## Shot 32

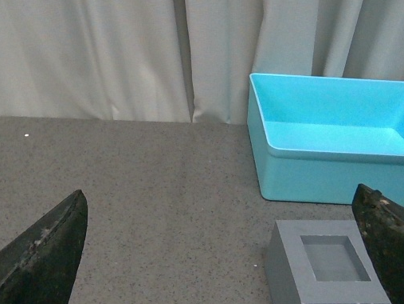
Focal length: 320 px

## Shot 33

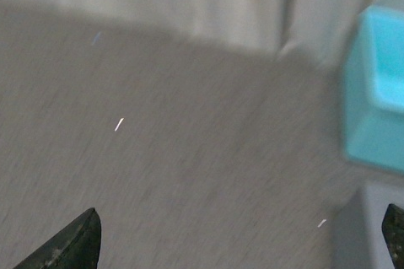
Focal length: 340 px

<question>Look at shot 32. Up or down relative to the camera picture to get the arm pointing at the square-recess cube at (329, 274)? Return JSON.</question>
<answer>{"answer": "down"}</answer>
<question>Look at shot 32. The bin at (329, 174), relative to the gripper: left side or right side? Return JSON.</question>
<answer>{"answer": "right"}</answer>
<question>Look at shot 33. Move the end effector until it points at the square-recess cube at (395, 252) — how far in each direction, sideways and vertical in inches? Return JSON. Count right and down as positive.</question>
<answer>{"right_in": 1.7, "down_in": 0.2}</answer>
